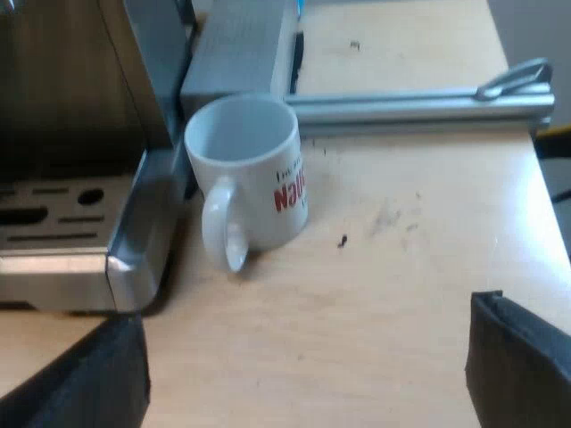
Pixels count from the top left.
Give an estimate of the distance between the spot at pixel (287, 360) and the mug at pixel (254, 174). Measure in cm. Answer in JSON.

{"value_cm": 12.6}

How much distance separates the camera from the spot at pixel (435, 294)? Measure in cm. Answer in JSON.

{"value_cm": 38.2}

Camera-wise, the spot at pixel (525, 297) or the spot at pixel (333, 150), which is closer? Answer in JSON.

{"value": "spot at pixel (525, 297)"}

Relative to the camera, is the spot at pixel (416, 22) nearer than the spot at pixel (287, 360)? Answer in JSON.

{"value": false}

